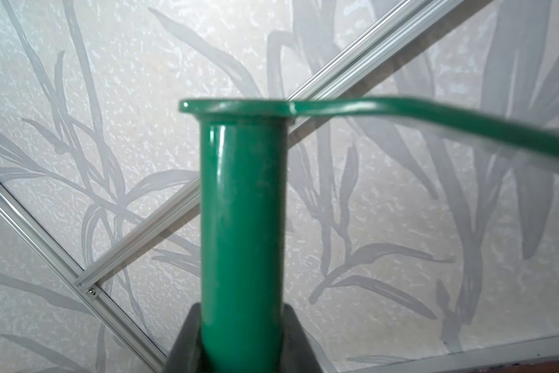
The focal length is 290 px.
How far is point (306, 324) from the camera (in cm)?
49.1
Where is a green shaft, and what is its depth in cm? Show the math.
Pixel: (241, 369)
Edges: (201, 259), (282, 258)
Size in the image = √((282 − 201)² + (259 − 258)²) = 81 px
Actual size ≈ 2.1 cm
Distance from the camera = focal length × actual size ÷ size in the image = 290 × 2.1 ÷ 81 = 7.5 cm
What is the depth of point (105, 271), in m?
0.570
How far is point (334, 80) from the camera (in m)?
0.288
